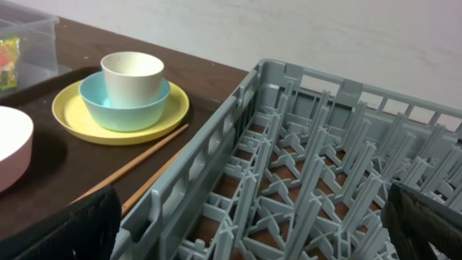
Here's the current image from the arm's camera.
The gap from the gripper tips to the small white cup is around 11.4 inches.
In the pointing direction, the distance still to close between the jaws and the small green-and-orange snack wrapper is 11.2 inches.
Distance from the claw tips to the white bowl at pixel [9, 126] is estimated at 13.0 inches.
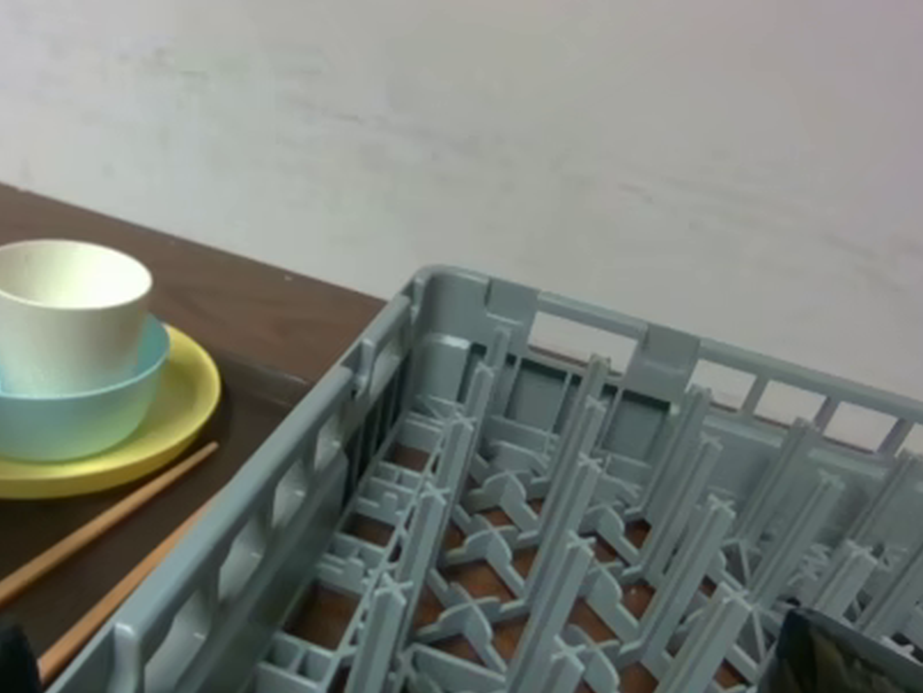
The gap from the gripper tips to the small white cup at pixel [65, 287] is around 13.0 inches.
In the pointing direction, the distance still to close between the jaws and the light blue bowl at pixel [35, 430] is 9.3 inches.
